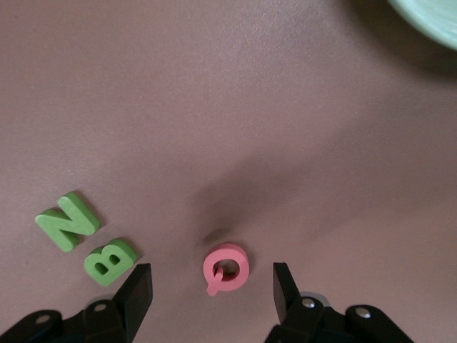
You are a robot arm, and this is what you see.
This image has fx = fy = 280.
- the mint green plate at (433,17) lateral displacement from the jaws: right by 12.1 centimetres
- Wrist camera up/down from the tool axis toward the mint green plate: up
